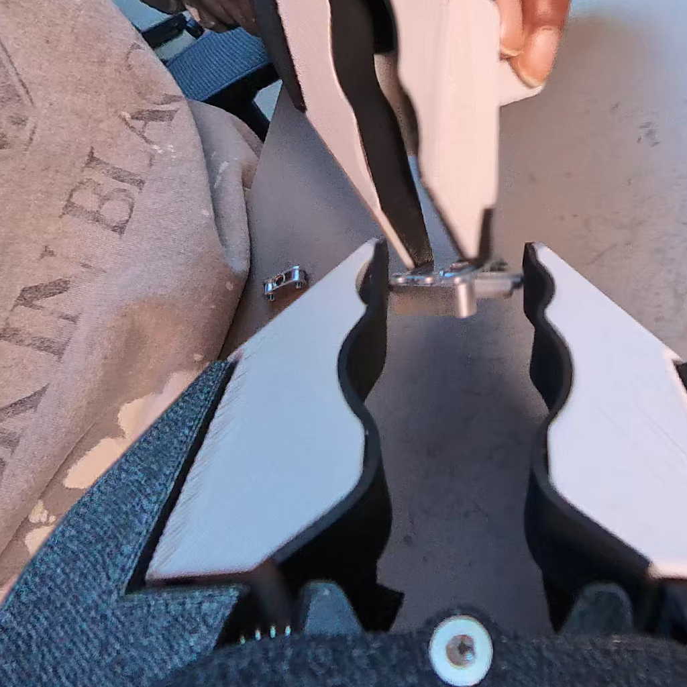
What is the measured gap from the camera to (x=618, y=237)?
0.538 feet

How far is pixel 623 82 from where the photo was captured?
0.597ft

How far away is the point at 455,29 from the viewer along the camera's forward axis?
12.3 centimetres

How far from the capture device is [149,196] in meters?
0.264

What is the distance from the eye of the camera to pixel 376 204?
15.4cm

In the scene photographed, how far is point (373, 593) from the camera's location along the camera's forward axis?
0.180m

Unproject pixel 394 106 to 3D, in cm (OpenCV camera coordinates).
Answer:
(1.7, -7.3, 16.0)

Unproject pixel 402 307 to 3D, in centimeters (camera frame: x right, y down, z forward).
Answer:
(1.7, -1.0, 14.1)

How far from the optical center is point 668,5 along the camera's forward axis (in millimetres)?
180

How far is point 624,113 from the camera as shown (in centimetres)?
17.7

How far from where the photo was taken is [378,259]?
12.6cm

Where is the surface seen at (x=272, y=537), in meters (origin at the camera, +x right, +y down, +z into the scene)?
(-0.007, 0.023, 0.071)
